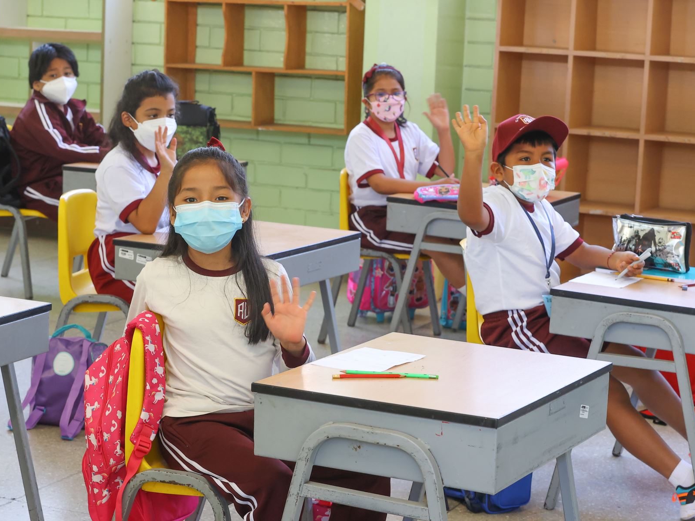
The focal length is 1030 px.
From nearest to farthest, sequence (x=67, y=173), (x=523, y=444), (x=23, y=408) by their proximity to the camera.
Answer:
(x=523, y=444)
(x=23, y=408)
(x=67, y=173)

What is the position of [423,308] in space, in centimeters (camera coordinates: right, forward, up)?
(40, 541, -25)

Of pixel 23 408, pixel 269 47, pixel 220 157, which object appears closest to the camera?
pixel 220 157

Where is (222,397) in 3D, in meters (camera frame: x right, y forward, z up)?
(-0.27, 2.20, -0.29)

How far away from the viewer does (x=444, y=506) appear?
1.69 metres

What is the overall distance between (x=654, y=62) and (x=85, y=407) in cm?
386

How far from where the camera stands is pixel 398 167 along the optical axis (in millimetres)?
4824

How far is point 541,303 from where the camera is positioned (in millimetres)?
3020

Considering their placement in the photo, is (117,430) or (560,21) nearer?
(117,430)

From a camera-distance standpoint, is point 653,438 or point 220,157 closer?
point 220,157

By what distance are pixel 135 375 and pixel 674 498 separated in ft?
5.29

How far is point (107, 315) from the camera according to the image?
4524 millimetres

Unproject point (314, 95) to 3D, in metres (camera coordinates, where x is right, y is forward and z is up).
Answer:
(-0.21, 6.36, 1.02)

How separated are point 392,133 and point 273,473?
3052 mm

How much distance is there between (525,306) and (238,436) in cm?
120

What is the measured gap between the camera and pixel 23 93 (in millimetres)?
7120

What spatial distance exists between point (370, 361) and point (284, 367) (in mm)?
361

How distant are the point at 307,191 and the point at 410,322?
1706 millimetres

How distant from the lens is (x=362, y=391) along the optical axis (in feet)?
5.89

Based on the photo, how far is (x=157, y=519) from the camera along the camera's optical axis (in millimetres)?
2166

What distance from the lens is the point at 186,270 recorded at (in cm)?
230

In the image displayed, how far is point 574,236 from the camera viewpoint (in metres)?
3.17

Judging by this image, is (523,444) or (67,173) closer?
(523,444)
